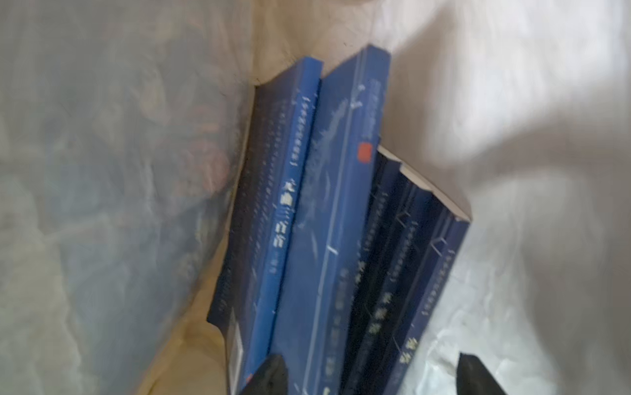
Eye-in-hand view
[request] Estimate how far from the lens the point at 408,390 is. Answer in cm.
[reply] The range from the camera to the point at 408,390 is 15.6cm.
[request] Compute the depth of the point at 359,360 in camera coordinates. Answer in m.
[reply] The range from the camera to the point at 359,360 is 0.174m.
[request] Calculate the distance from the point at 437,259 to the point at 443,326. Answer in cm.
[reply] Measured in 3D, the distance from the point at 437,259 to the point at 443,326 is 3.0cm.
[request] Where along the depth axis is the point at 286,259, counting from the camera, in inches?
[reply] From the viewpoint of this photo, the point at 286,259 is 6.6in away.
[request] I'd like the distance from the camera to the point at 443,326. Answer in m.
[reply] From the viewpoint of this photo, the point at 443,326 is 0.142m away.
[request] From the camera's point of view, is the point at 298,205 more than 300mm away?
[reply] no
